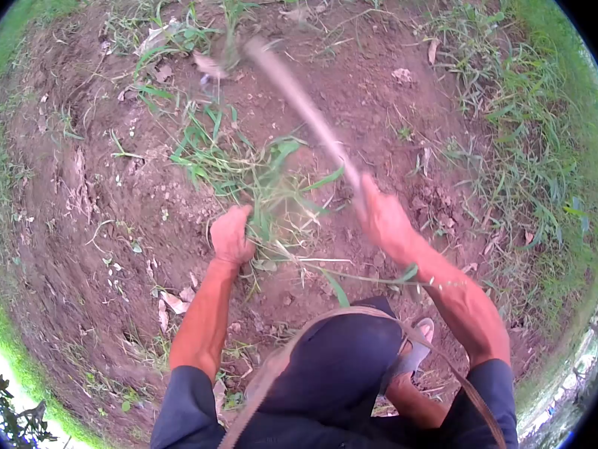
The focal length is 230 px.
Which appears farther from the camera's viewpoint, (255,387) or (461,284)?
(255,387)

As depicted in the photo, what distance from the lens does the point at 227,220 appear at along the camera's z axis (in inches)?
16.13

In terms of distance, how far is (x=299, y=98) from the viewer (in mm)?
415

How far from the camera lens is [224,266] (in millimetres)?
430

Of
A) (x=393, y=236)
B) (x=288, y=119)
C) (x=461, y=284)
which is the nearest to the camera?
(x=461, y=284)

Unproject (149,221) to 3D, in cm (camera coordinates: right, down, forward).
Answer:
(-33.4, -0.8, 44.1)

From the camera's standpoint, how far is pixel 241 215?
1.350 ft

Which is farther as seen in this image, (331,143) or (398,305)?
(398,305)

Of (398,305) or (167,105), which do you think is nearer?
(167,105)

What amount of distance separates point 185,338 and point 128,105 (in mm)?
563

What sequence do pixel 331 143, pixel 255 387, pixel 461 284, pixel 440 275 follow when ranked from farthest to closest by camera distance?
pixel 255 387 > pixel 331 143 > pixel 440 275 > pixel 461 284

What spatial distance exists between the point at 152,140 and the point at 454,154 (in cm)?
71.5

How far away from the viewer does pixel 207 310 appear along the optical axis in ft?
1.120

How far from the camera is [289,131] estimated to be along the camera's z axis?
0.457 m

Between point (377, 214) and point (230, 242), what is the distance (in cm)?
26.3

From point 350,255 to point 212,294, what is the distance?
0.306 metres

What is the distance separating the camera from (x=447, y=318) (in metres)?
0.269

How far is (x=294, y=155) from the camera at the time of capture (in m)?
0.469

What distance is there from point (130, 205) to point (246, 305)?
368mm

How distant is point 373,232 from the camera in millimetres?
357

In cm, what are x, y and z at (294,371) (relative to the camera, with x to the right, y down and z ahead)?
(-0.4, 24.5, 32.9)

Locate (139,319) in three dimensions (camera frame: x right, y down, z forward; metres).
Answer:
(-0.519, 0.316, 0.577)

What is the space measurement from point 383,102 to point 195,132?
415 mm
